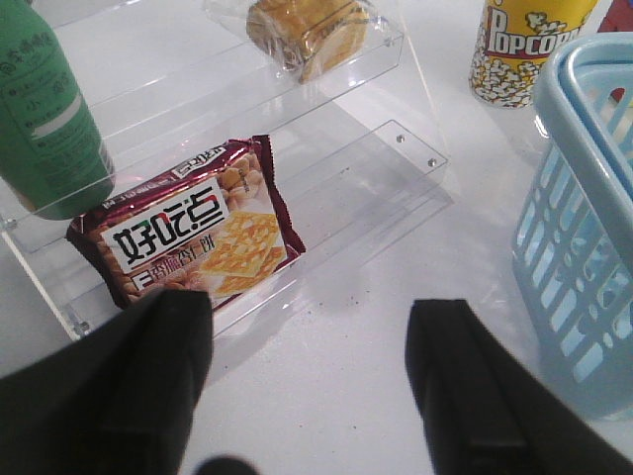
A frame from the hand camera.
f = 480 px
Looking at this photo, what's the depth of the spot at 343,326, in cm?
about 39.4 centimeters
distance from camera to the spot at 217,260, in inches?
about 14.2 inches
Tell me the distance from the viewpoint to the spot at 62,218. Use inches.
about 12.6 inches
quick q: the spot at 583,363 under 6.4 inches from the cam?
no
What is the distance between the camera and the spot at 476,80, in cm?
about 56.5 centimeters
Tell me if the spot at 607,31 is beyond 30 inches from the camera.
no
